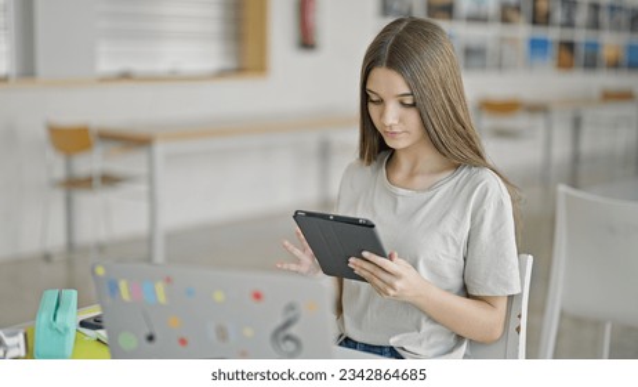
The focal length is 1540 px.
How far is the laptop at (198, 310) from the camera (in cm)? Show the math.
Endpoints: (101, 310), (330, 310)
Actual span ≈ 27.3 cm
Apparent span = 330 − 101 = 229 px
Distance from the camera = focal length × actual span / apparent span = 1540 × 27.3 / 229 = 183.6 cm
